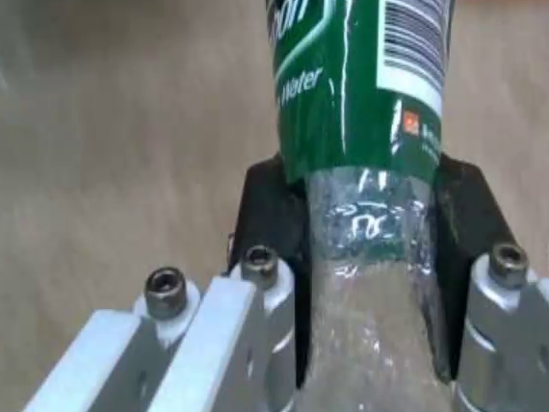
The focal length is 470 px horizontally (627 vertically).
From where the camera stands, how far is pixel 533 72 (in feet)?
1.74

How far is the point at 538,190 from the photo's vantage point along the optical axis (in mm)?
444

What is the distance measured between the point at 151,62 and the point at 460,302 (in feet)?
1.21

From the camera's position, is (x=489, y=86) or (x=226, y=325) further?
(x=489, y=86)

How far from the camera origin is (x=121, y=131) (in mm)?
377

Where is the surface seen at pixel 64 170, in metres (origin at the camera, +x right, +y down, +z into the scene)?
(-0.152, -0.020, 0.352)

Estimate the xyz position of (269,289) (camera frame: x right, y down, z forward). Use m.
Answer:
(-0.001, 0.012, 0.088)

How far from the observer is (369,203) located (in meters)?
0.10

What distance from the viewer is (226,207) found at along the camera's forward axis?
1.198ft

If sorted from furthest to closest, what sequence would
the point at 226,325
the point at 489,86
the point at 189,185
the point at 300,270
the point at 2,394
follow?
the point at 489,86
the point at 189,185
the point at 2,394
the point at 300,270
the point at 226,325

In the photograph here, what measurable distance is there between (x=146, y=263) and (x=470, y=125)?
333 mm

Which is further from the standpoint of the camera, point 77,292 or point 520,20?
point 520,20

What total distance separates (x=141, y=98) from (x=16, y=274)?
0.14 metres

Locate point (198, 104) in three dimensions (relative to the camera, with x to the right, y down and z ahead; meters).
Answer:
(-0.064, -0.066, 0.405)

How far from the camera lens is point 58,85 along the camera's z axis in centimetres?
38.4

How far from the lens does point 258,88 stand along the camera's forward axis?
42.7 centimetres

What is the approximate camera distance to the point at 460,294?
0.09 m

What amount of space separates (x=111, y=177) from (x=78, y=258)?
5.4 cm

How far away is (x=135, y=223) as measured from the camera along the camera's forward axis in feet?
1.13

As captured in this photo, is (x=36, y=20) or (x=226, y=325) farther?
(x=36, y=20)

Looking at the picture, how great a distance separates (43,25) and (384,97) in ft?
1.29

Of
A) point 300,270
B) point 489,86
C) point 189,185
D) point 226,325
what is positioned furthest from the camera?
point 489,86

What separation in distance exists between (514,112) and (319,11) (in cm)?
46.5
